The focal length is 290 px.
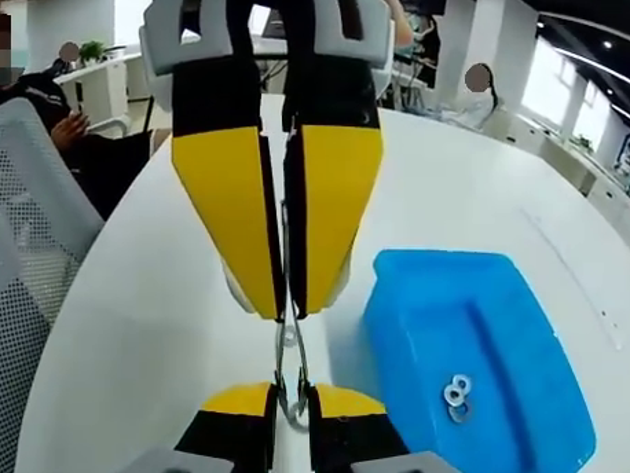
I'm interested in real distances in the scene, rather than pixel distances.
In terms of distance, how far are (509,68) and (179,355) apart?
4.655 meters

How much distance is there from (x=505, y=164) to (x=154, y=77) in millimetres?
749

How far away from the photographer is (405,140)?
53.1 cm

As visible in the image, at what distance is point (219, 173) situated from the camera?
6.1 centimetres

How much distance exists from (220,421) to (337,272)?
0.180 ft

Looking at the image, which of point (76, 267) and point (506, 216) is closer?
point (76, 267)

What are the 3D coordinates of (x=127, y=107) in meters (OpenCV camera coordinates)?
(-2.230, -1.610, 2.746)

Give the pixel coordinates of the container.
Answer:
[500, 332]

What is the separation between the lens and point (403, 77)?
6.541ft

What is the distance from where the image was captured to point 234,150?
0.202ft

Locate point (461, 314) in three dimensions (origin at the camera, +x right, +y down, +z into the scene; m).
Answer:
(0.119, 0.061, 0.208)

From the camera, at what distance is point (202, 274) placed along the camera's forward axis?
0.668 feet

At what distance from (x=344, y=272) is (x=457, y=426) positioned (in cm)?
14.7

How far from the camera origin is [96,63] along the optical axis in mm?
2253

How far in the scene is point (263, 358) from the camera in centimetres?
16.1

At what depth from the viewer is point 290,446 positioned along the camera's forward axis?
122 mm

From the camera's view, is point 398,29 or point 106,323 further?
point 106,323

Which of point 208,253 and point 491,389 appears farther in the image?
point 208,253
